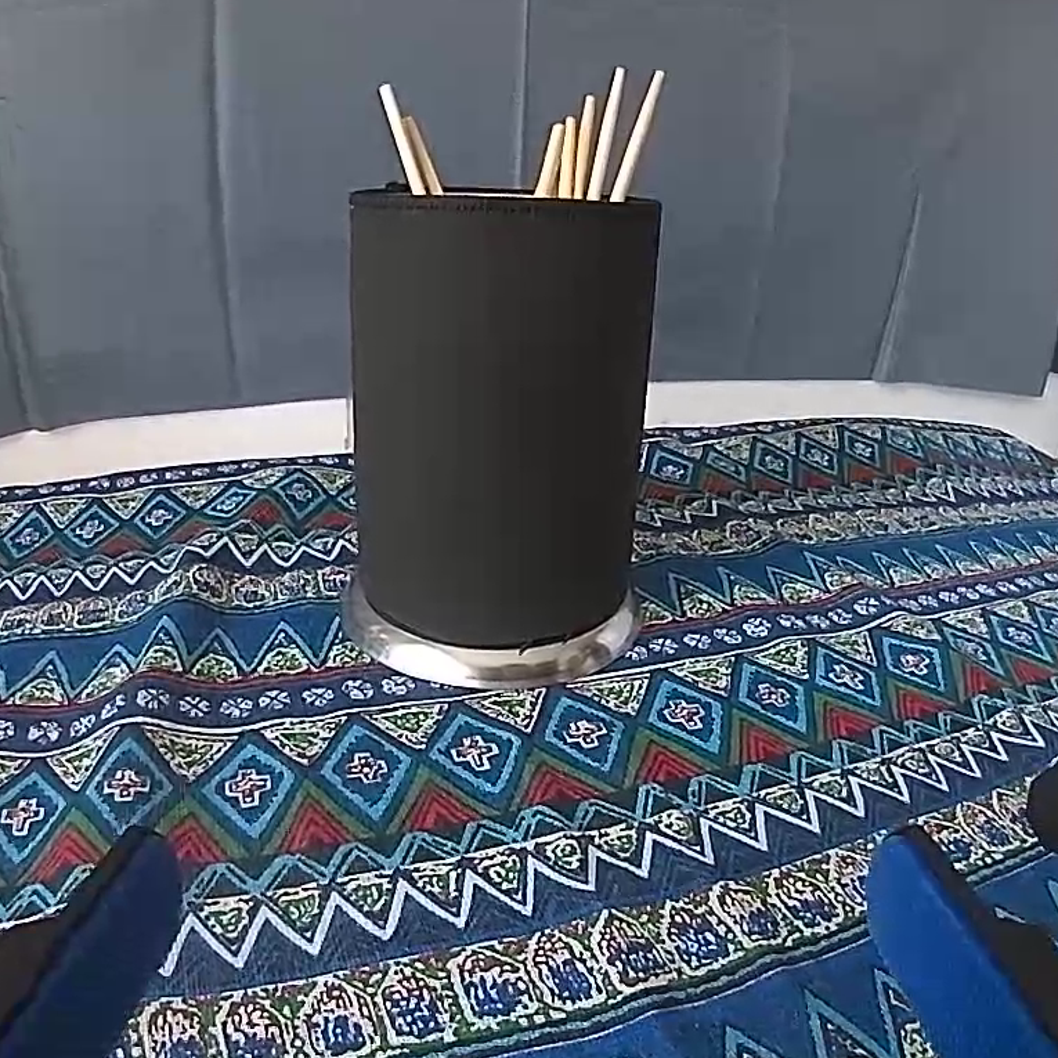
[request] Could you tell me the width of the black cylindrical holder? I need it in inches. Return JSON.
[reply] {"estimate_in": 3.9}
